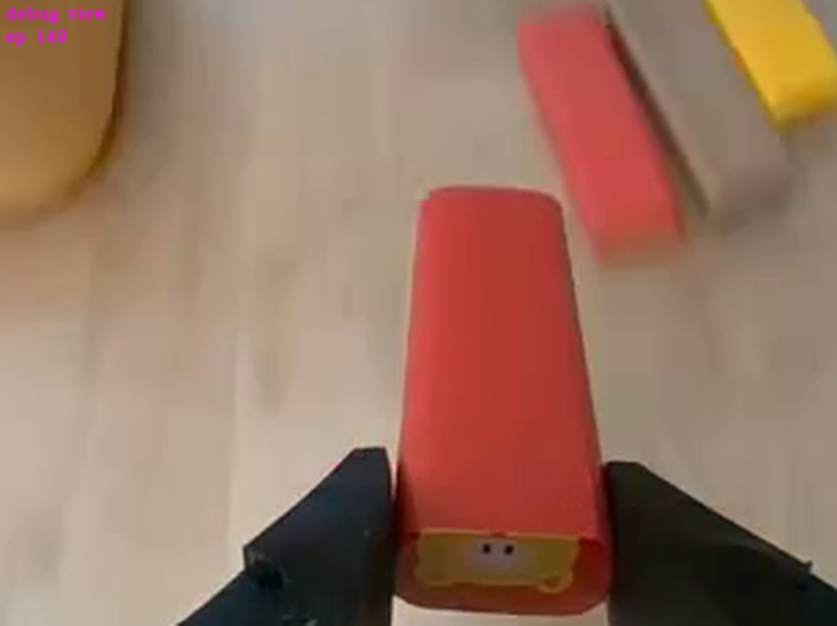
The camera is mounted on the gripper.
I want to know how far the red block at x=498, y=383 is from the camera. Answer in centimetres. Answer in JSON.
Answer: {"value_cm": 11.6}
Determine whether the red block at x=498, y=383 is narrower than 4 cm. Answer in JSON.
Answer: {"value": true}
